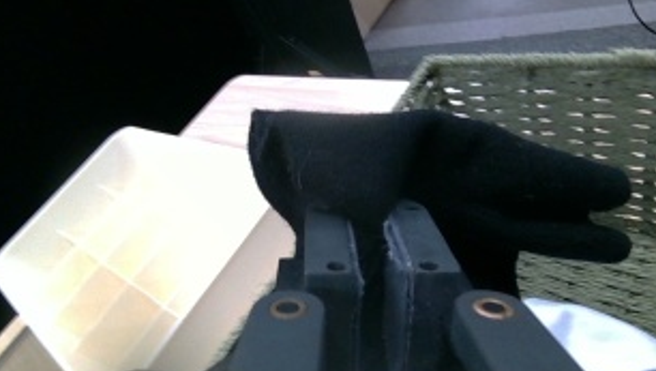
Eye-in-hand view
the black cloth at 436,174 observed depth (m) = 0.1
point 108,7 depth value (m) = 1.3
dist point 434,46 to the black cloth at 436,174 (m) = 1.7
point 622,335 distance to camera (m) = 0.2
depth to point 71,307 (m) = 0.4
